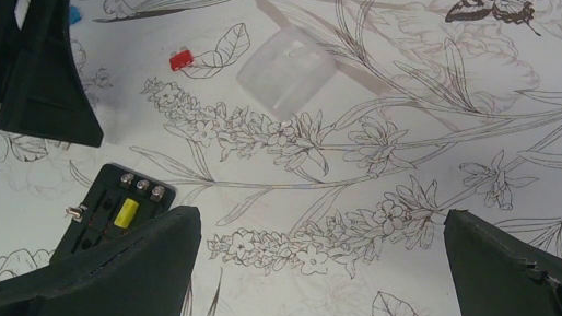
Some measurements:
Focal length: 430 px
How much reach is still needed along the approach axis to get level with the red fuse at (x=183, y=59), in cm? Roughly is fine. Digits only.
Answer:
22
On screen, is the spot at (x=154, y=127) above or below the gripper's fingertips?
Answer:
above
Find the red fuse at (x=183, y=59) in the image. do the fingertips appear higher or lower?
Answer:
lower
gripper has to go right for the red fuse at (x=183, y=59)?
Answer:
nope
